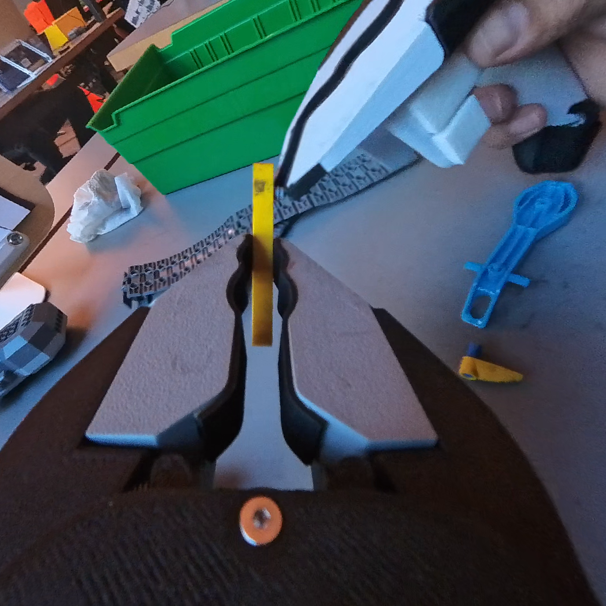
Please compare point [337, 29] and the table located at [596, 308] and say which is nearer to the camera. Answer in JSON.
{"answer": "table located at [596, 308]"}
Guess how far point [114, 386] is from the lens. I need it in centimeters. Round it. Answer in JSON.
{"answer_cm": 7}
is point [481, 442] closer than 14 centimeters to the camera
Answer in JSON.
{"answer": true}
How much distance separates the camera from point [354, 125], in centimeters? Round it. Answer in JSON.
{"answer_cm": 12}
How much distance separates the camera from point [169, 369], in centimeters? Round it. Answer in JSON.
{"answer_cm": 8}
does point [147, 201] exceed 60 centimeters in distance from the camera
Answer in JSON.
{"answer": false}
